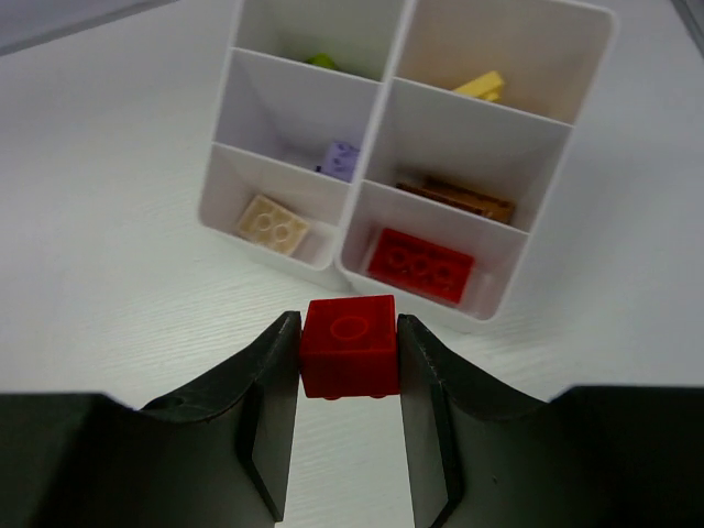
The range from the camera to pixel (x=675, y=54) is 32 centimeters.
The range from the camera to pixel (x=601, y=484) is 3 centimeters.
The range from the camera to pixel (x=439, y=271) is 28 centimeters.
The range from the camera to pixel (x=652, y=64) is 32 centimeters.
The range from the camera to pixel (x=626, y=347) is 28 centimeters.
